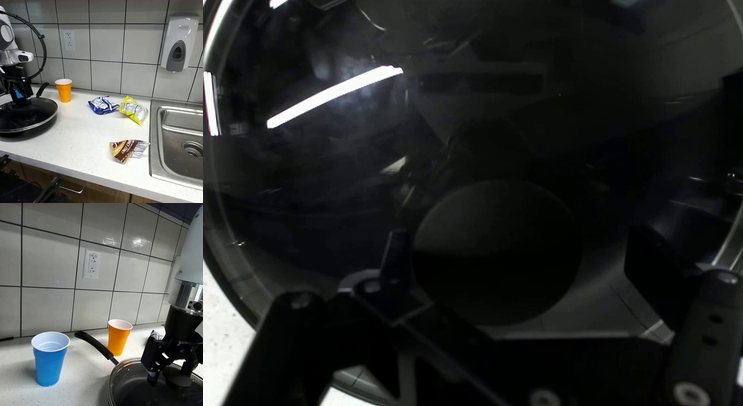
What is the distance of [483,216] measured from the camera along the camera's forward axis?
14.2 cm

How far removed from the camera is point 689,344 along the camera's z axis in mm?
87

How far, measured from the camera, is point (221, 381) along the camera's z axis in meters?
0.307

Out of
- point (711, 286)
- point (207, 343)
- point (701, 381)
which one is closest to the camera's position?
point (701, 381)

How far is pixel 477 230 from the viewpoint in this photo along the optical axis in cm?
14.2

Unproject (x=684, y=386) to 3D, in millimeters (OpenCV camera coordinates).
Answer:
(36, 32, 74)

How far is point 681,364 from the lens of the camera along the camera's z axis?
0.263 feet

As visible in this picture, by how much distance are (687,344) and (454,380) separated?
4.7 cm

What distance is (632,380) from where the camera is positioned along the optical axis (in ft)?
0.272

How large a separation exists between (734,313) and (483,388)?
6.3 cm

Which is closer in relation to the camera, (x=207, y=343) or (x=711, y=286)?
(x=711, y=286)

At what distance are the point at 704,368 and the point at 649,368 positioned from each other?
10mm

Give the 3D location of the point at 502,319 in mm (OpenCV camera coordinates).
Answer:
(10, 41, 148)

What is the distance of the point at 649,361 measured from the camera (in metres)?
0.088

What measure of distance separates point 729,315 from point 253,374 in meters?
0.103

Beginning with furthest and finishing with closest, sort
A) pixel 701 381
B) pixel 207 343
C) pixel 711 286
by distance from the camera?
pixel 207 343
pixel 711 286
pixel 701 381

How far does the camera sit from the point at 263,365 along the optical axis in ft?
0.267

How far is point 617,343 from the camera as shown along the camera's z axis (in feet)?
0.304

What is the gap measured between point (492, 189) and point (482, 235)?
1.6 centimetres

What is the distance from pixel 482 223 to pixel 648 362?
2.70 inches

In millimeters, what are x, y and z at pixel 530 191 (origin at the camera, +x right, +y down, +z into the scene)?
(19, -4, 141)
